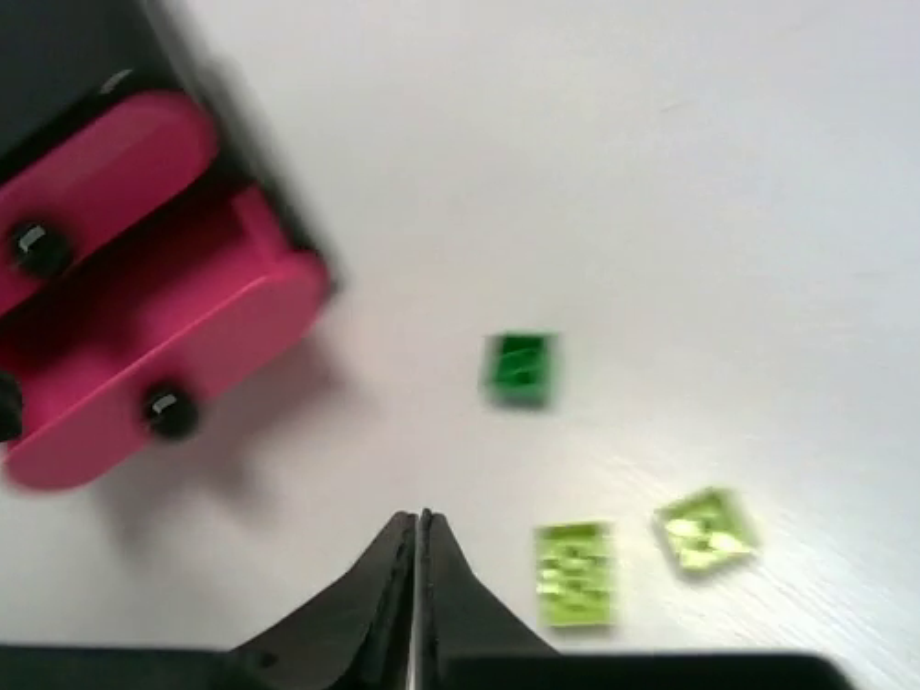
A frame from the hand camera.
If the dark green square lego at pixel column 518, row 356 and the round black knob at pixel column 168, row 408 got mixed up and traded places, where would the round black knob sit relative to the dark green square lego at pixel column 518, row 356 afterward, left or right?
right

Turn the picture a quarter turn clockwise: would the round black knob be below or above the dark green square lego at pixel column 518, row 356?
above

